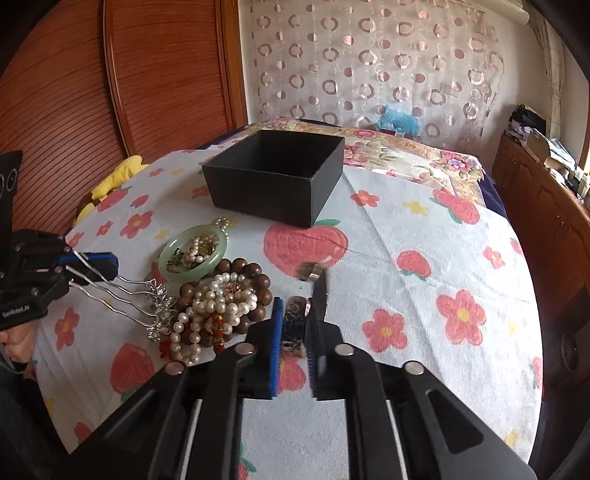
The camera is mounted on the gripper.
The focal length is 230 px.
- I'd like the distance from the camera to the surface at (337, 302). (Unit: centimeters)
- 16.6 cm
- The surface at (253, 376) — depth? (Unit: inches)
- 2.7 in
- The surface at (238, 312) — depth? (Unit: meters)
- 0.144 m
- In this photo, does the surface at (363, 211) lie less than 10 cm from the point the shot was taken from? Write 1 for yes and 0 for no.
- 0
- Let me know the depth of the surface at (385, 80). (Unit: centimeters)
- 138.7 cm
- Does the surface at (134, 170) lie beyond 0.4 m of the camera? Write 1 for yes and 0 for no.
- 1
